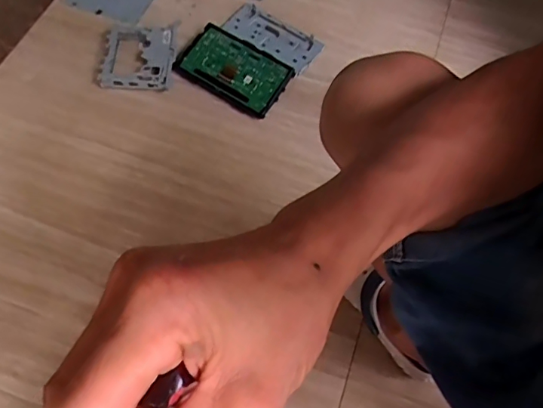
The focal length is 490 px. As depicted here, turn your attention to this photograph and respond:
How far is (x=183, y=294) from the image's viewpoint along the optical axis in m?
0.16

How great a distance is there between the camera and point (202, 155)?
84.6 centimetres

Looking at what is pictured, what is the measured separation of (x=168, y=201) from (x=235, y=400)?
663mm

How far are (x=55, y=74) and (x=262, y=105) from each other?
39.2 centimetres

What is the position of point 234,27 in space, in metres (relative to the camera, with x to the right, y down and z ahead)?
(-0.072, -0.337, 0.931)

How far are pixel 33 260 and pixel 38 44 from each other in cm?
43.2

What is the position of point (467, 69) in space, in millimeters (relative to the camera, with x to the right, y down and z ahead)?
(393, -270, 975)

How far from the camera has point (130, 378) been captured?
152 mm

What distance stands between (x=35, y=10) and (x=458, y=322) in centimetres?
96.0

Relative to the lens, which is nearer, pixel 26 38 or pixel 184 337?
pixel 184 337

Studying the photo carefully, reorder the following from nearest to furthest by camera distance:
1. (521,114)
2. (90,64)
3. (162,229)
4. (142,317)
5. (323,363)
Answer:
(142,317)
(521,114)
(323,363)
(162,229)
(90,64)

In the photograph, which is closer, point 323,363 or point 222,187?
point 323,363

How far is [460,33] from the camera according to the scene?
0.93 meters

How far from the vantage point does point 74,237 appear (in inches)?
30.46

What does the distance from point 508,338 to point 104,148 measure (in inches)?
27.43

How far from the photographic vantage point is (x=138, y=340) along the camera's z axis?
15.2 centimetres

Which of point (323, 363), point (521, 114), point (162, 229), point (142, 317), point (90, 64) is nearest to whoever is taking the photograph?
point (142, 317)

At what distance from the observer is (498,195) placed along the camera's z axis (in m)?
0.30

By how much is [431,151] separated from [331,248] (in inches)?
3.50

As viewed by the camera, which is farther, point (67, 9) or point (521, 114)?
point (67, 9)

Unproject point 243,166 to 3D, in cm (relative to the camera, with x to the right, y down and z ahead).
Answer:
(-4.9, -6.5, 84.4)

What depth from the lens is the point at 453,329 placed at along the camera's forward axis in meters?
0.39

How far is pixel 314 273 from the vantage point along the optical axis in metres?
0.20
